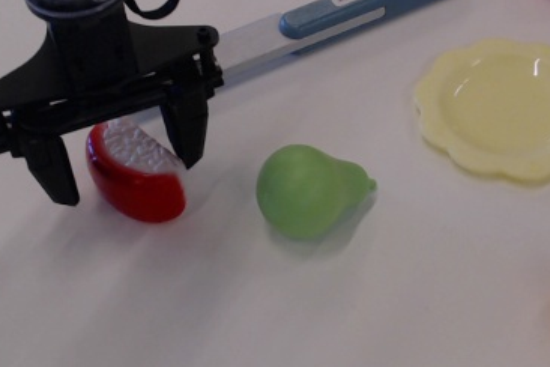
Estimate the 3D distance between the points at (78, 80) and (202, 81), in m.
0.054
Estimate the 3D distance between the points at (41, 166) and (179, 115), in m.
0.062
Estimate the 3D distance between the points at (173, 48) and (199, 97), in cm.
2.4
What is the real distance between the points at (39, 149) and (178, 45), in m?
0.071
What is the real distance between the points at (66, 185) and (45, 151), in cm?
2.6
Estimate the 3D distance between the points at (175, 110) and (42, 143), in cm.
5.7
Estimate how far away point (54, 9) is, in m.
0.335
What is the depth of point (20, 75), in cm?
37.6
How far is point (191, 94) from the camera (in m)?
0.393
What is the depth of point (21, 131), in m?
0.375
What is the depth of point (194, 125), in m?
0.408
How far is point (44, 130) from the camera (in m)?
0.376
